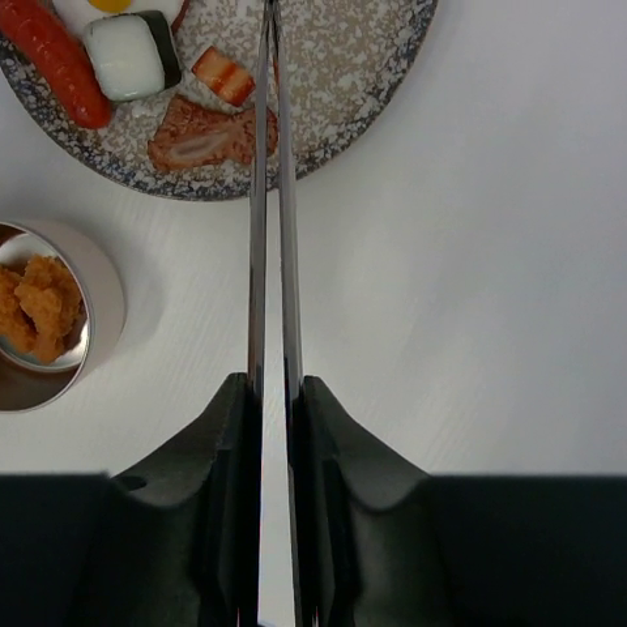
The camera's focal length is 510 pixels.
Give the depth of the speckled plate at 350,48 relative to the camera.
Answer: Roughly 303 millimetres.
Tell me which way, left or right, the TCP should go for the red sausage at 25,22.
Answer: Left.
what is distance of the red sausage at 25,22 to the camera
Answer: Roughly 284 millimetres.
Relative to the TCP, is the speckled plate at 350,48 off to the right?
Answer: Yes.
